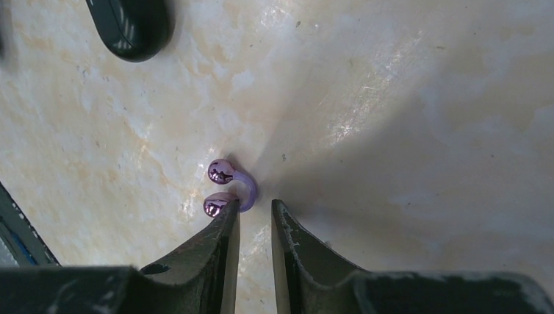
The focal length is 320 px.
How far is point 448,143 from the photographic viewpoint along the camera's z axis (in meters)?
0.105

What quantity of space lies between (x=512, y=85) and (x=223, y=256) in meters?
0.094

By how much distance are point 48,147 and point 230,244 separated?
26.6 cm

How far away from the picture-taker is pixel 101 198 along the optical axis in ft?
0.820

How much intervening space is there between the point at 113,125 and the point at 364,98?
0.169m

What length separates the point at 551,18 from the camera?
8.4 cm

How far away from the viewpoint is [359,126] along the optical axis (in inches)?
4.68

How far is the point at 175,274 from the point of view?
0.065 metres

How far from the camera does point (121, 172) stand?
0.221 metres

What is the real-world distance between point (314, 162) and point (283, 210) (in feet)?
0.081

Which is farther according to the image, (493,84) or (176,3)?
(176,3)

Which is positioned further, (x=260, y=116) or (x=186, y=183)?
(x=186, y=183)

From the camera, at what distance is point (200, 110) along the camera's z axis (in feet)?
0.527

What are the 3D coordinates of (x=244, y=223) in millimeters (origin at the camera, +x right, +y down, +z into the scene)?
(-18, 35, 168)

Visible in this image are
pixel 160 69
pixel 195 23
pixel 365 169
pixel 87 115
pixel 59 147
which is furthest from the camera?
pixel 59 147

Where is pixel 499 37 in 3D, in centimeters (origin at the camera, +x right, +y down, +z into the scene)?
(6.2, -3.3, 9.0)

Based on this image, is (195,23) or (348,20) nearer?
(348,20)

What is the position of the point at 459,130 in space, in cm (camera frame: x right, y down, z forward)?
(5.8, -0.8, 10.2)

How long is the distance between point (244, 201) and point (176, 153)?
5.3 cm

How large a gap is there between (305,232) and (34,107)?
0.289 m

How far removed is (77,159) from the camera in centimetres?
25.3

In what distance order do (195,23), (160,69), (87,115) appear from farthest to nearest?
(87,115)
(160,69)
(195,23)

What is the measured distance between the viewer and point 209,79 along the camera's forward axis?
0.496ft
